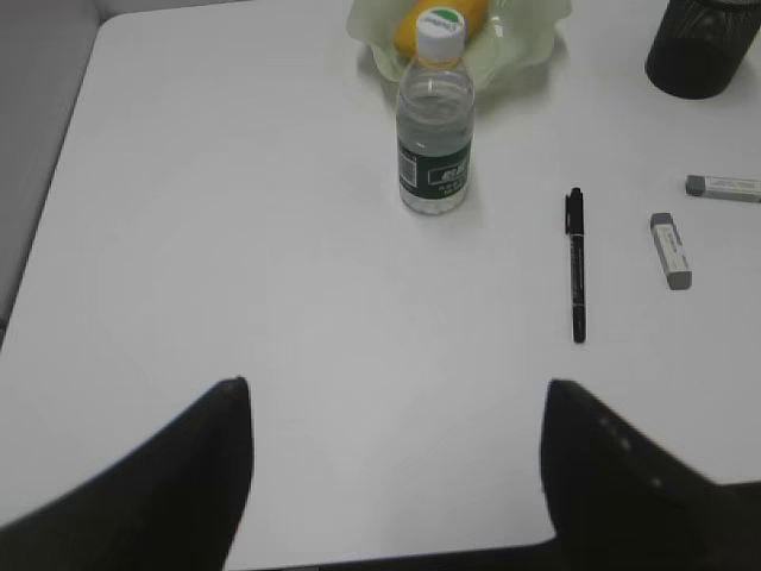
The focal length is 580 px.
Which side of the frame, right or left, would you cut away to lose the bottle at 436,95 while keeping the grey-and-white eraser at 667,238?
=> left
Which way, right or left in the image, would the grey-and-white eraser be shoved if the bottle at 436,95 were pushed straight into it?
=> right
